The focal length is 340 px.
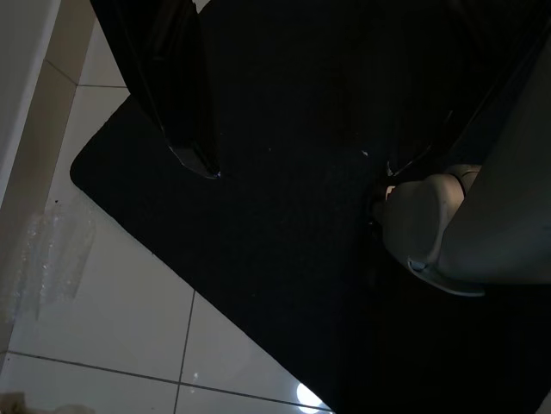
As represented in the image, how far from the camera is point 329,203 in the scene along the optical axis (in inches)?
25.12

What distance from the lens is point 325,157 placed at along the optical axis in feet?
2.153

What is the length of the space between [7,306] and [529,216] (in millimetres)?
821

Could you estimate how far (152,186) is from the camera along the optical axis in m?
0.691

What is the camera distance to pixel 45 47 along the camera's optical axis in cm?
68.1

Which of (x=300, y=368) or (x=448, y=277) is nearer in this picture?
(x=448, y=277)

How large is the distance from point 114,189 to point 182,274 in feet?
0.766

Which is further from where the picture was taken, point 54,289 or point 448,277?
point 54,289

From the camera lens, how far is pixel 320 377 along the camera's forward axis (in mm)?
593

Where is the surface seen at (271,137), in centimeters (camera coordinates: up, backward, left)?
(15.3, -67.8, 1.0)

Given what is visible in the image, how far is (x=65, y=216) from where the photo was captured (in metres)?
0.695

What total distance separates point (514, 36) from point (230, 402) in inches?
26.50

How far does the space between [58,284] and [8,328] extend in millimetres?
119

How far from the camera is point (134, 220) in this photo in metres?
0.681

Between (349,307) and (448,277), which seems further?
(349,307)

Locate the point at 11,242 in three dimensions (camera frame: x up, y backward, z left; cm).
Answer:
(-5.4, -64.3, 50.8)

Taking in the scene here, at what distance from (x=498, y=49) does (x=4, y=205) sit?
0.781 meters

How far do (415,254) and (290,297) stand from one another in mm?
337

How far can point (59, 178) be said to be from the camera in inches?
28.29

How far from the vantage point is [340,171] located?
25.48 inches

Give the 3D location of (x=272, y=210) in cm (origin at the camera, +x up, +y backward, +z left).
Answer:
(0.6, -65.0, 0.8)
